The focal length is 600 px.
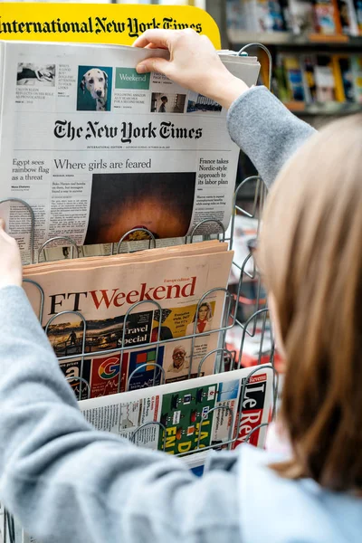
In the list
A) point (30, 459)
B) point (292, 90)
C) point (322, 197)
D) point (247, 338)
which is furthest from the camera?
point (292, 90)

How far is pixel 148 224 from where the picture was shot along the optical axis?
2.53 ft

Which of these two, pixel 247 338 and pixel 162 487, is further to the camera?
pixel 247 338

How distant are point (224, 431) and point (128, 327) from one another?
0.74 ft

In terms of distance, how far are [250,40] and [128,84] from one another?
1785 millimetres

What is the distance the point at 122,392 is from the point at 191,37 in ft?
1.47

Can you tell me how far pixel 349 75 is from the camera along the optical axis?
2699 mm

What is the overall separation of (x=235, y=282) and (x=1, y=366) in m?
1.42

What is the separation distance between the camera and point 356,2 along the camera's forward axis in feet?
8.34

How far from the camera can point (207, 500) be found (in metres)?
0.44

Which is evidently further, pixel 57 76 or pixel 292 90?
pixel 292 90

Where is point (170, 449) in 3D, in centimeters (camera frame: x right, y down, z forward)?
(-1, 24, 82)

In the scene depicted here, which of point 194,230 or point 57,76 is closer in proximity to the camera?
point 57,76

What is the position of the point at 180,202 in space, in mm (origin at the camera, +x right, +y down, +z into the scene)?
(-1, -90, 780)

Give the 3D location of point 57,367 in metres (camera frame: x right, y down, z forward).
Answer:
(-0.12, 0.09, 0.56)

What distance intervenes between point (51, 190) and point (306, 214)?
14.5 inches

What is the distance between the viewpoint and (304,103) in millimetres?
2551

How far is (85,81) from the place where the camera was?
26.2 inches

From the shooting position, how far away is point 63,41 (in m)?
0.70

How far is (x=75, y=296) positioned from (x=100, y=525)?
1.00ft

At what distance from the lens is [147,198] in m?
0.75

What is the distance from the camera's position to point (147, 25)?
73 cm

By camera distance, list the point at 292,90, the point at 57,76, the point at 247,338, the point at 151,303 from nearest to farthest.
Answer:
1. the point at 57,76
2. the point at 151,303
3. the point at 247,338
4. the point at 292,90
